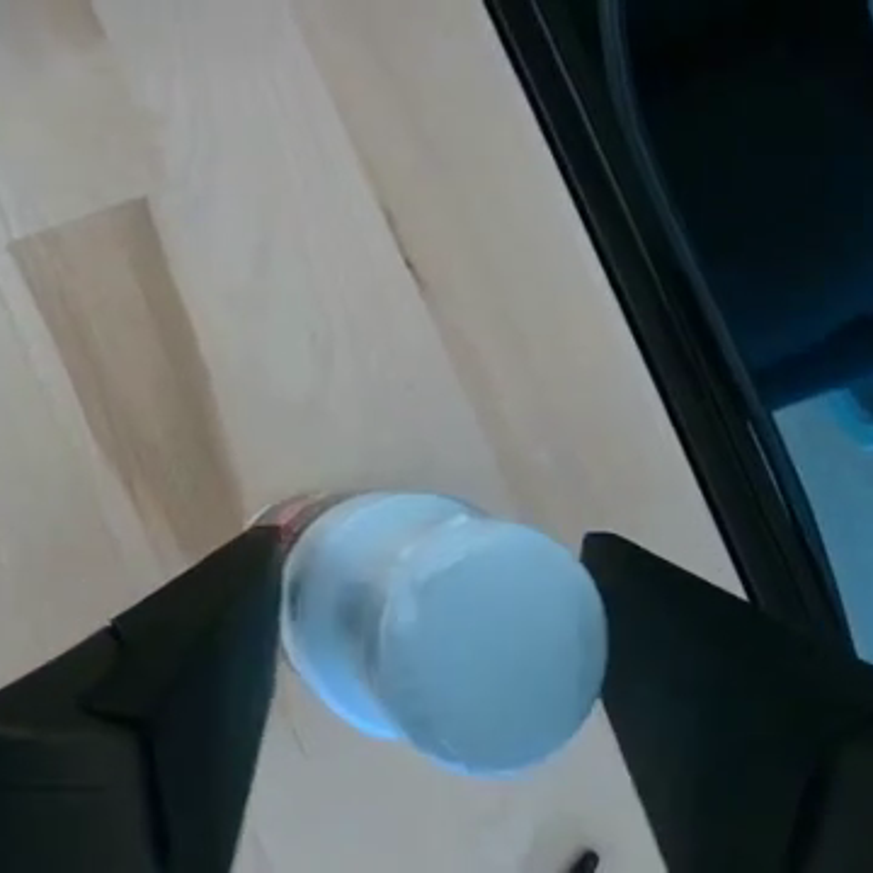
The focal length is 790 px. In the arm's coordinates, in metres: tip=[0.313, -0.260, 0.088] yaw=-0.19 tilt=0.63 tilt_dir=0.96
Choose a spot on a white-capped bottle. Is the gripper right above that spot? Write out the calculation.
White-capped bottle: at (444, 629)
Going straight down, the gripper lands at: (436, 580)
Error right in the picture ≈ -0.009 m
Error up in the picture ≈ -0.007 m
Picture right, in the arm's axes = (cos(yaw), sin(yaw)) = (cos(-0.19), sin(-0.19)) = (0.982, -0.189)
Picture up, in the arm's axes = (-sin(yaw), cos(yaw)) = (0.189, 0.982)
Move = error right × picture right + error up × picture up = -0.009 × (0.982, -0.189) + (-0.007) × (0.189, 0.982) = (-0.010, -0.005) m
New position = tip + move = (0.313, -0.260) + (-0.010, -0.005) = (0.303, -0.265) m
Distance to move = √((-0.010)² + (-0.005)²) = 0.011 m
Lined up (within 0.02 m)? 0.011 < 0.02, so yes
